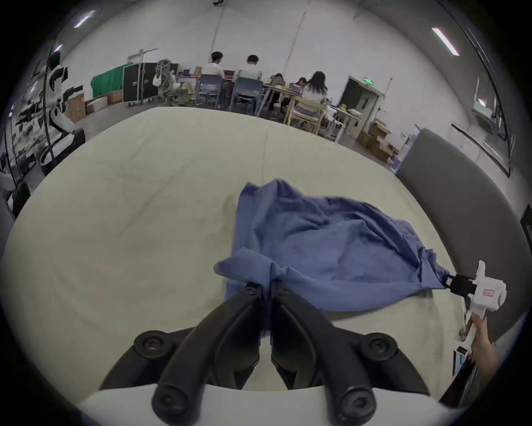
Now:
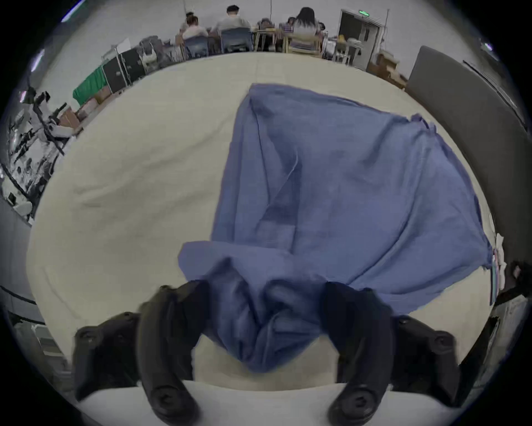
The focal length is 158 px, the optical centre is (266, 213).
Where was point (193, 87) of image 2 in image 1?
[191, 182]
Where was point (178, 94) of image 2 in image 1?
[175, 189]
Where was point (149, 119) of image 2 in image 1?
[142, 224]
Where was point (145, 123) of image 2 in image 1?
[139, 227]
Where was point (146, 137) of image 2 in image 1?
[141, 259]
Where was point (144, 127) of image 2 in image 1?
[138, 235]
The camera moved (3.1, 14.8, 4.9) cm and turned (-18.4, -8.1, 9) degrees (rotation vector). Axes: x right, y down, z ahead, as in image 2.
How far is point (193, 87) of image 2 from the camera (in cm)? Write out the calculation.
In image 1: (191, 182)
Lens distortion: too large to triangulate
Depth by eye ~ 26.9 cm
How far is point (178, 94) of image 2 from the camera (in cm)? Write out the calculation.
In image 1: (175, 189)
Lens distortion: too large to triangulate
Depth by eye ~ 25.3 cm
